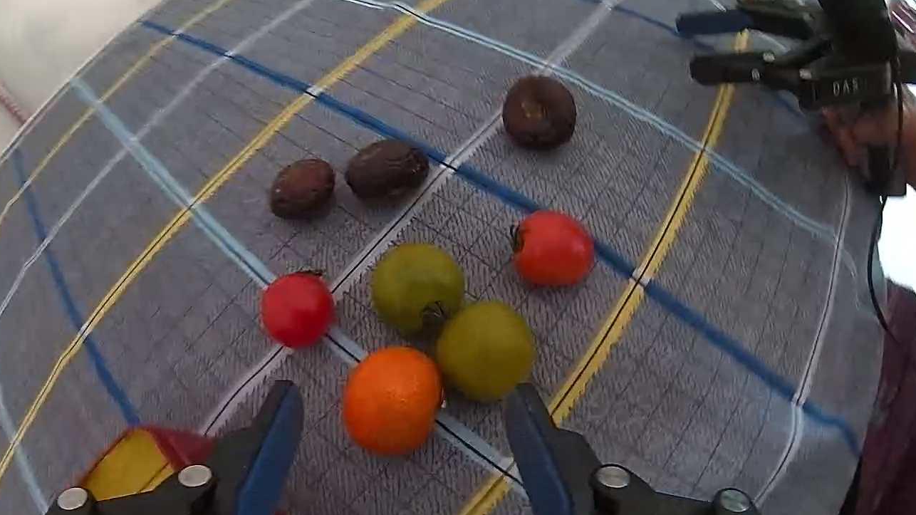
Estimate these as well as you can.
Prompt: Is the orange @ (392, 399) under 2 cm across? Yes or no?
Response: no

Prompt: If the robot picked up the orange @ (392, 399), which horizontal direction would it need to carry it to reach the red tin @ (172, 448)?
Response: left

